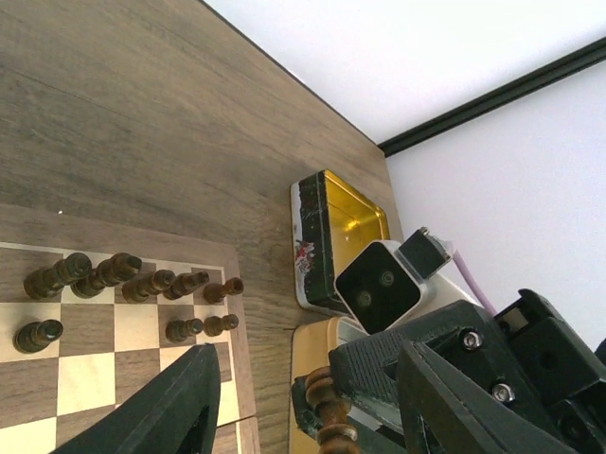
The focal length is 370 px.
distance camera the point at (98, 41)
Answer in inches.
About 12.6 in.
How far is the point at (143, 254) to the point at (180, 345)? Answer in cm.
About 7.0 cm.
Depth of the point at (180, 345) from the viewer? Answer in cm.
About 26.3 cm.
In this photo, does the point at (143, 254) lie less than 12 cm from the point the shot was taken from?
No.
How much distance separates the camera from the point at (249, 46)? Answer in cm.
About 52.4 cm.
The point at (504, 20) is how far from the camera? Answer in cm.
About 60.3 cm.
